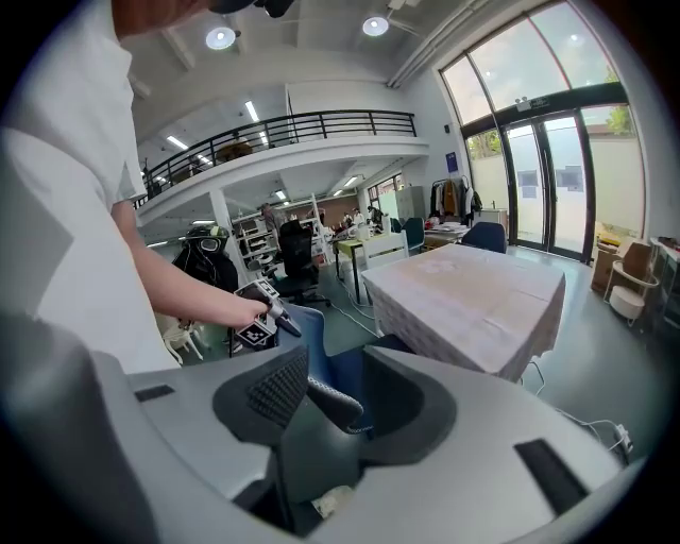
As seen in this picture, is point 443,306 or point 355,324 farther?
point 355,324

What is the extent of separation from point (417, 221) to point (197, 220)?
658.4 centimetres

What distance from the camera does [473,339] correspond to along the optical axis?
0.283m

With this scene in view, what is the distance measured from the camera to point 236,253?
310.1cm

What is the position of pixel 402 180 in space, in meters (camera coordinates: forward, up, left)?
(4.749, 2.989, -2.100)

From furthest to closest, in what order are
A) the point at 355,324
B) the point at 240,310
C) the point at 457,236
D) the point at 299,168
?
the point at 299,168 > the point at 457,236 > the point at 355,324 > the point at 240,310

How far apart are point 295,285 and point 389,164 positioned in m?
5.054

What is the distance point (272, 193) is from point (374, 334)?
5021 millimetres

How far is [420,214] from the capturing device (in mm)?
4197

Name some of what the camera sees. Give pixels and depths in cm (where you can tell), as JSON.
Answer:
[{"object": "table", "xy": [478, 292], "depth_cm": 42.1}, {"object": "chair", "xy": [319, 372]}]

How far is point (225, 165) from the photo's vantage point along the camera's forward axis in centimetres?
255.3

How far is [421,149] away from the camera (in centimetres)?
331.7

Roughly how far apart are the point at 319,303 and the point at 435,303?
1.839 metres

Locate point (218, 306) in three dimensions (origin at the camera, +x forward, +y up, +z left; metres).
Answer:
(0.255, -0.068, 0.224)

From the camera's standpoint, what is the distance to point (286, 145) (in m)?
2.733

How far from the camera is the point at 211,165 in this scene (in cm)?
281.6

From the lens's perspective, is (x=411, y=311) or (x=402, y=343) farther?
(x=402, y=343)

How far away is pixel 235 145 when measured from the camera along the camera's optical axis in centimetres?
283.0
